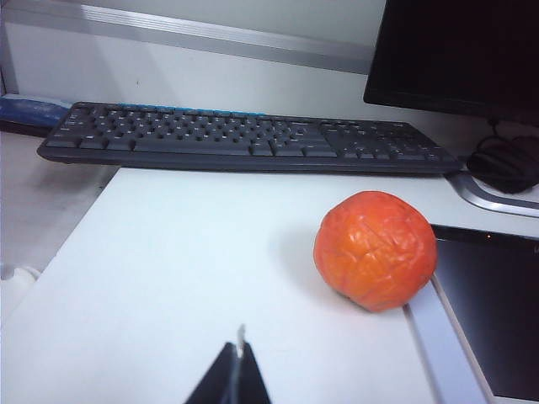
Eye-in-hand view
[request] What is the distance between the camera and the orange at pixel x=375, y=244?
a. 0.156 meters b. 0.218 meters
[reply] b
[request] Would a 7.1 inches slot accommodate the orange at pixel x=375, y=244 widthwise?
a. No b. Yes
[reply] b
